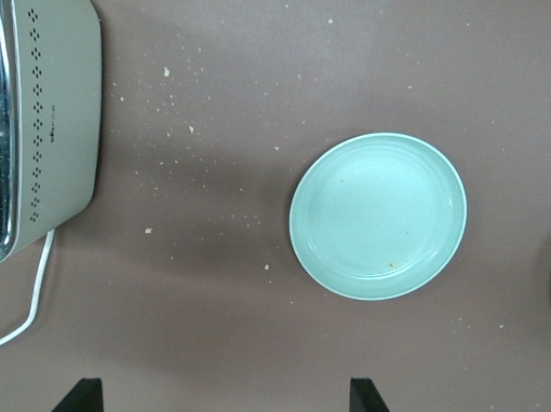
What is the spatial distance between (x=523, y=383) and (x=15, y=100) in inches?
26.26

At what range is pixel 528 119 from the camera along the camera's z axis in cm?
47.4

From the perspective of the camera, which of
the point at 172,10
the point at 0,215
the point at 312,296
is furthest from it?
the point at 312,296

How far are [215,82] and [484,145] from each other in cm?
30.6

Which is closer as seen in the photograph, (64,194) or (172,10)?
(64,194)

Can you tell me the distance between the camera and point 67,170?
39.3 cm

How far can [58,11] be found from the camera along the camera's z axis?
343mm

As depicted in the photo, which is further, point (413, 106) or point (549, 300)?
point (549, 300)

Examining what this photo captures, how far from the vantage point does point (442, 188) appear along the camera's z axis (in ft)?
1.579

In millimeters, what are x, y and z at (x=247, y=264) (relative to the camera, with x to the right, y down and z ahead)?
(-35, 74, 516)

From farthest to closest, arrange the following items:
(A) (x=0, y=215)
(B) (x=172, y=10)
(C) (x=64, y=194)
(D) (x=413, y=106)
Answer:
(D) (x=413, y=106)
(B) (x=172, y=10)
(C) (x=64, y=194)
(A) (x=0, y=215)

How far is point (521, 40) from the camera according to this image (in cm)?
45.3

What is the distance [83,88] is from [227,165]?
0.168 meters

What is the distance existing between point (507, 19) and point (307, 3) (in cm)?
20.5

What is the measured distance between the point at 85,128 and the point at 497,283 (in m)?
0.510

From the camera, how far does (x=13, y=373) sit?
1.824 ft

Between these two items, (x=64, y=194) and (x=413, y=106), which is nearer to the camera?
(x=64, y=194)

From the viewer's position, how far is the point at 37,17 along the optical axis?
0.310 metres

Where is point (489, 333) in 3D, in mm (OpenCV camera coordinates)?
(277, 166, 544)

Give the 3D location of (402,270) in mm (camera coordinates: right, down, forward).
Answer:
(154, 79, 513)

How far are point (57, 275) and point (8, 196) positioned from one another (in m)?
0.241

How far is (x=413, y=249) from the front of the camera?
1.664 feet

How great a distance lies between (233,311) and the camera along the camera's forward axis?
0.533 meters
